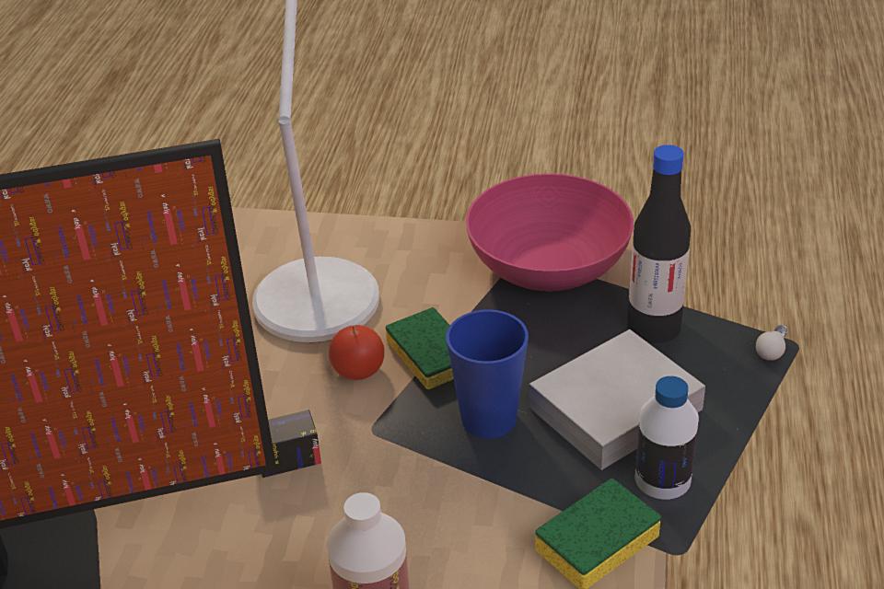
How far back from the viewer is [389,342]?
1.44 m

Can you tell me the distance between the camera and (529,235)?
5.196ft

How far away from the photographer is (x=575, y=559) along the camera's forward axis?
3.812 ft

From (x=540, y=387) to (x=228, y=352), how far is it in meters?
0.37

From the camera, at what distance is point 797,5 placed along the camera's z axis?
12.096ft

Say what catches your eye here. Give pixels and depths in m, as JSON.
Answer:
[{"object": "sponge", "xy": [597, 534], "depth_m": 1.183}, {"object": "bowl", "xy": [549, 230], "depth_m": 1.587}]

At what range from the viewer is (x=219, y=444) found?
1.15m

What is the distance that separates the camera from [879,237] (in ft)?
9.24

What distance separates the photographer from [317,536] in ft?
4.04

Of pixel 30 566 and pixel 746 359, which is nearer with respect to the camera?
pixel 30 566

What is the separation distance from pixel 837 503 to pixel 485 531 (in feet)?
3.92

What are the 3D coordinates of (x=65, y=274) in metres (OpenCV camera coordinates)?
(-0.293, -0.015, 1.002)

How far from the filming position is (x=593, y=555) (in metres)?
1.16

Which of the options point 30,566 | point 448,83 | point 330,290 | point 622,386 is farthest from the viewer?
point 448,83

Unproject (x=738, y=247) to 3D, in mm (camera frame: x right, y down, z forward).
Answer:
(646, -104, 2809)

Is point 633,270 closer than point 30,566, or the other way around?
point 30,566

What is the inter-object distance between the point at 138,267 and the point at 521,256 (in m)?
0.64

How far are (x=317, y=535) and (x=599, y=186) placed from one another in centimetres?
57.7
